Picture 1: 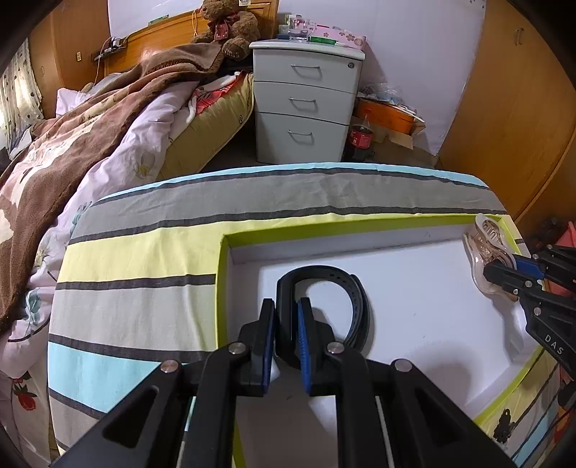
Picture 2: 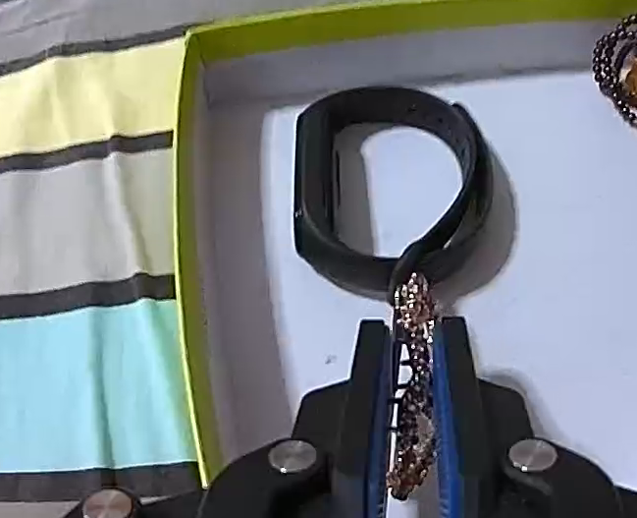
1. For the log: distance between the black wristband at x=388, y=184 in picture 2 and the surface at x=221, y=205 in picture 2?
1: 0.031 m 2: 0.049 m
2
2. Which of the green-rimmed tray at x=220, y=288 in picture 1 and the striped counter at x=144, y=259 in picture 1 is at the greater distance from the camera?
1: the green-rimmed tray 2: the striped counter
2
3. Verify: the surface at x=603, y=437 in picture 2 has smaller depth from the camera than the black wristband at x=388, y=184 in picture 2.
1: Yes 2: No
1
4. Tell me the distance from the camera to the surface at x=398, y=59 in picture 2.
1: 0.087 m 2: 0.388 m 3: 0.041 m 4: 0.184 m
4
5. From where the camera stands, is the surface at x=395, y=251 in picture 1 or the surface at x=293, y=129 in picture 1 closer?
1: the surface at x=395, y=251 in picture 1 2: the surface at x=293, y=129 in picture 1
1
